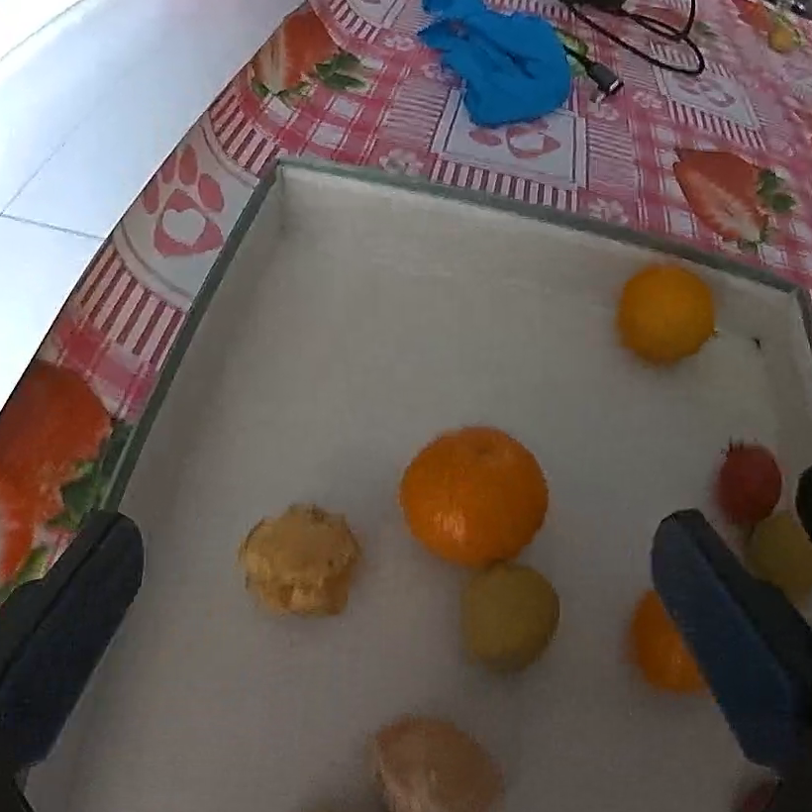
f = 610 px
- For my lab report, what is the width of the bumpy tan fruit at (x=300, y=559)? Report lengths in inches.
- approx. 1.1 inches
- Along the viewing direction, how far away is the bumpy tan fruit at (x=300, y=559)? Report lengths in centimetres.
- approx. 13.8 centimetres
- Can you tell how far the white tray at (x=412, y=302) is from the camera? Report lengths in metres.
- approx. 0.216 metres
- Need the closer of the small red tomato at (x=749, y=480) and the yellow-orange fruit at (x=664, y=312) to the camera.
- the small red tomato
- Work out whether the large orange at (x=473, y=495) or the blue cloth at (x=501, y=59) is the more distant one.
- the blue cloth
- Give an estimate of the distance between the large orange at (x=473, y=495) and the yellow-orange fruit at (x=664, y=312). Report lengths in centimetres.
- approx. 10.0 centimetres
